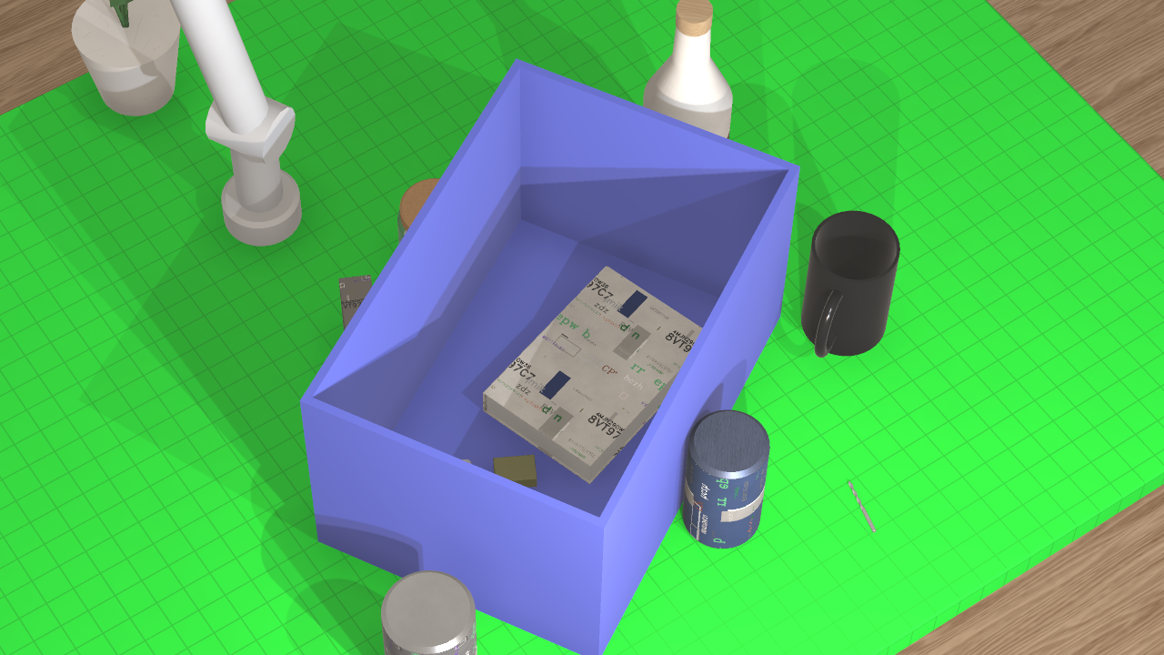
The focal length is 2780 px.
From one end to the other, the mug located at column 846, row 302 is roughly 13 centimetres.
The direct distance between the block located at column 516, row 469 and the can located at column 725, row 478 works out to 21 centimetres.
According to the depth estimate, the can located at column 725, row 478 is 223 centimetres from the camera.
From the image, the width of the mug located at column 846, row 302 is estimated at 7 centimetres.
